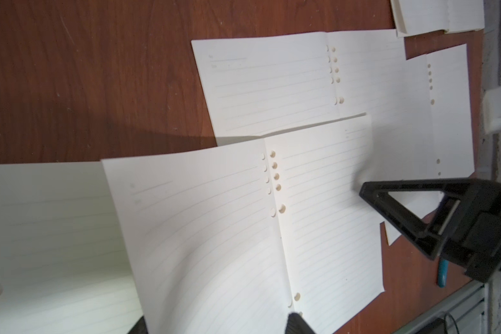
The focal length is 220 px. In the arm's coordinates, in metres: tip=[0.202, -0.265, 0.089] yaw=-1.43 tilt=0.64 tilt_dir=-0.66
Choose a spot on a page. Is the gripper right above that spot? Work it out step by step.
Page: pixel (61, 307)
Where the gripper would land: (177, 265)
Error right in the picture ≈ -0.071 m
Error up in the picture ≈ -0.013 m
Picture right, in the arm's axes = (cos(yaw), sin(yaw)) = (cos(-1.43), sin(-1.43)) = (0.140, -0.990)
Picture up, in the arm's axes = (-sin(yaw), cos(yaw)) = (0.990, 0.140)
Move = error right × picture right + error up × picture up = -0.071 × (0.140, -0.990) + (-0.013) × (0.990, 0.140) = (-0.023, 0.068) m
New position = tip + move = (0.202, -0.265) + (-0.023, 0.068) = (0.179, -0.197) m
Distance to move = √((-0.023)² + 0.068²) = 0.072 m
Lined up (within 0.02 m)? 0.072 ≥ 0.02, so no
